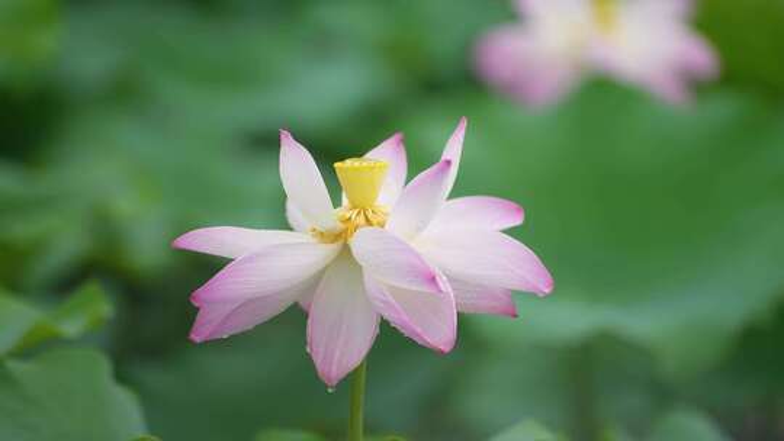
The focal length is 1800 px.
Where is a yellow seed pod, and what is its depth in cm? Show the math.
Position in the image: (362, 180)
Edge pixels: (354, 158), (369, 206)
Apparent span = sqrt((369 - 354)^2 + (206 - 158)^2) = 50 px
Physical span ≈ 2.8 cm
Distance from the camera = focal length * physical span / apparent span = 1800 * 2.8 / 50 = 100.8 cm
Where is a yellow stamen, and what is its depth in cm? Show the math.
Position in the image: (352, 224)
Edge pixels: (314, 237), (386, 211)
Apparent span = sqrt((386 - 314)^2 + (237 - 211)^2) = 77 px
Physical span ≈ 4.3 cm
Distance from the camera = focal length * physical span / apparent span = 1800 * 4.3 / 77 = 100.5 cm
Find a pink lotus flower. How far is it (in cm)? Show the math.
Position in the image: (368, 256)
Edge pixels: (193, 293), (521, 244)
Apparent span = sqrt((521 - 193)^2 + (293 - 244)^2) = 332 px
Physical span ≈ 18.1 cm
Distance from the camera = focal length * physical span / apparent span = 1800 * 18.1 / 332 = 98.1 cm
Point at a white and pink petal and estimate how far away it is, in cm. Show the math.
Position in the image: (266, 271)
Edge pixels: (190, 298), (340, 247)
Apparent span = sqrt((340 - 190)^2 + (298 - 247)^2) = 158 px
Physical span ≈ 8.4 cm
Distance from the camera = focal length * physical span / apparent span = 1800 * 8.4 / 158 = 95.7 cm
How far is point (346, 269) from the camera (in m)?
0.994
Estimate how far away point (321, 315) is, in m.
0.975
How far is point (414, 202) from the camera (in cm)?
98.5
